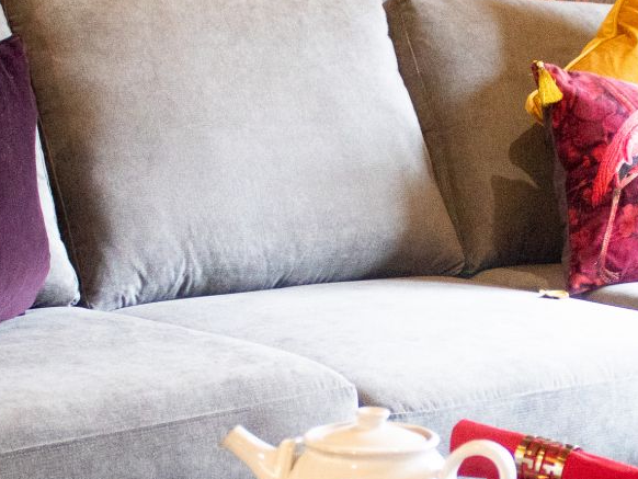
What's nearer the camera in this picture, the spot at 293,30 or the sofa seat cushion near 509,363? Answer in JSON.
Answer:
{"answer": "sofa seat cushion near 509,363"}
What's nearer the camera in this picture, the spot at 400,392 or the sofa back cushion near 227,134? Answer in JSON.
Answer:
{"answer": "spot at 400,392"}
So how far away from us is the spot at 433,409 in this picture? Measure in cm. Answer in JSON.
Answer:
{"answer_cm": 252}
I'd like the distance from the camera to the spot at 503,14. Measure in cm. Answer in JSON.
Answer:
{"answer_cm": 348}
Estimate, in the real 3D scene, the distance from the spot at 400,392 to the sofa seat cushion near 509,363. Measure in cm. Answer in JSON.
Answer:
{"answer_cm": 18}
